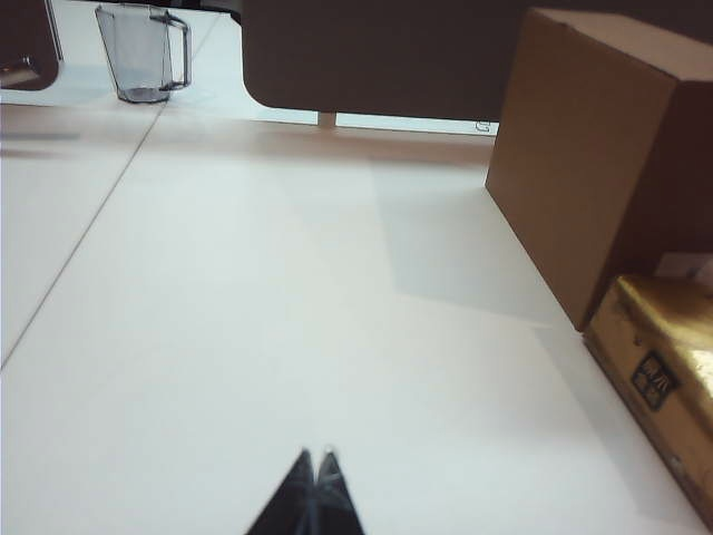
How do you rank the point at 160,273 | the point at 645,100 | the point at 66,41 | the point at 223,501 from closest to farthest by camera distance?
the point at 223,501 < the point at 645,100 < the point at 160,273 < the point at 66,41

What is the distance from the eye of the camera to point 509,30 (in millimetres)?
596

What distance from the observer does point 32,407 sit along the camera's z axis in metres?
0.26

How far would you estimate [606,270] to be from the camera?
0.33 meters

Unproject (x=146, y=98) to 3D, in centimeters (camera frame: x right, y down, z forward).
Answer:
(-27.3, -21.2, 63.3)

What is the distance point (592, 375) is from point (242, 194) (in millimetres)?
328

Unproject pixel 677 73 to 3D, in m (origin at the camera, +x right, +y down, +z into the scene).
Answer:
(0.166, -0.104, 0.270)

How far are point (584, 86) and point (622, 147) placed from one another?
6.8 cm

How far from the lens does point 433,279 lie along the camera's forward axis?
1.284 feet

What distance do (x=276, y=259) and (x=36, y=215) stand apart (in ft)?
0.64

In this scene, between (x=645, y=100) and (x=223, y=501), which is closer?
(x=223, y=501)

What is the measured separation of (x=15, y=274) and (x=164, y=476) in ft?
0.66

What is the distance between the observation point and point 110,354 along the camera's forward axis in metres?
0.29

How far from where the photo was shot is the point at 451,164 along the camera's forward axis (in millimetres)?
588

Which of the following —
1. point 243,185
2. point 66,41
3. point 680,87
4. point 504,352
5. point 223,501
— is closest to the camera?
point 223,501

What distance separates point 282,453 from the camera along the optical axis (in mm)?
250

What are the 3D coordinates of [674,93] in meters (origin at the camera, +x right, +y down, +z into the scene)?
(0.160, -0.091, 0.264)

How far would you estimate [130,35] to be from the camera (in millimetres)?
585

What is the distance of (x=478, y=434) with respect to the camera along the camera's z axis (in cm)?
27.3

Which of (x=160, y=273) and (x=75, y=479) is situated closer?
(x=75, y=479)

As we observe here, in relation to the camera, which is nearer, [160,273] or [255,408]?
[255,408]

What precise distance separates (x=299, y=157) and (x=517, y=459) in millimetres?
397

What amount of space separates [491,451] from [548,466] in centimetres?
2.9
